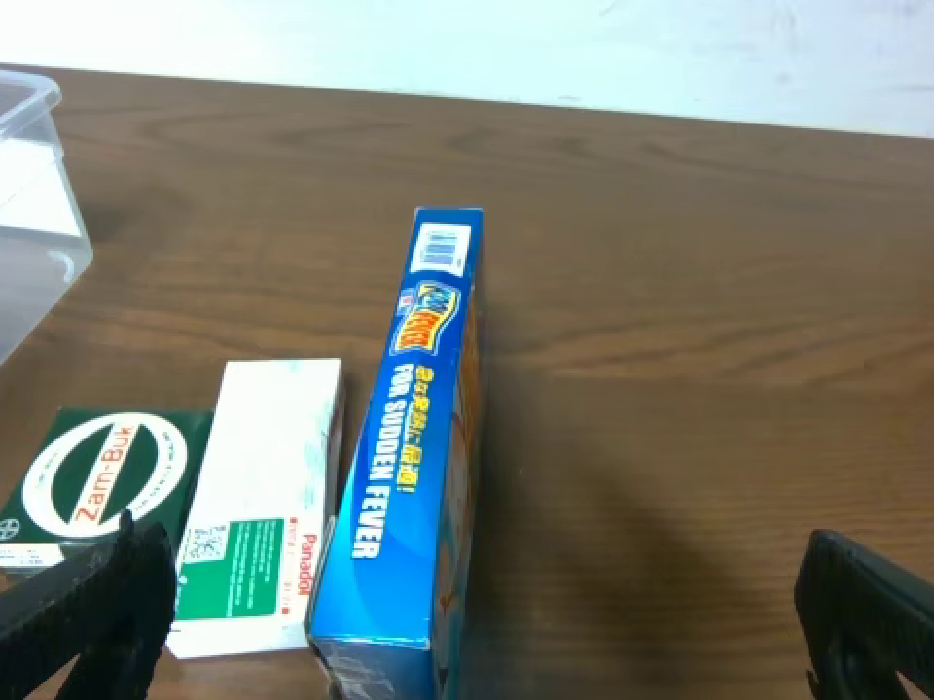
Please estimate how far the dark green box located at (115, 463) lies ahead of the gripper tips along its pointing axis. about 0.126 meters
Please report the left/right offset of the dark green box from the gripper. left 0.141 meters
